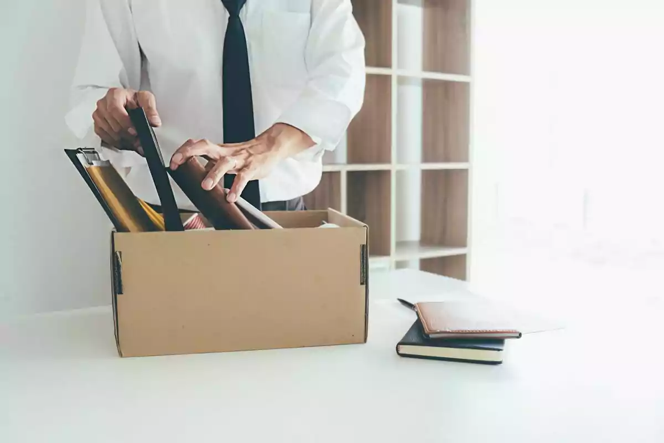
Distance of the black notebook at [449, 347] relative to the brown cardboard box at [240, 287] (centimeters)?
approximately 35.4 centimeters
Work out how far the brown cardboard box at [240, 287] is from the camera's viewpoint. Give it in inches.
approximately 57.3 inches
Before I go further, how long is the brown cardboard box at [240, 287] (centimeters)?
approximately 41.9 centimeters
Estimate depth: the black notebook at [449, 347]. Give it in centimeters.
approximately 141.1 centimeters
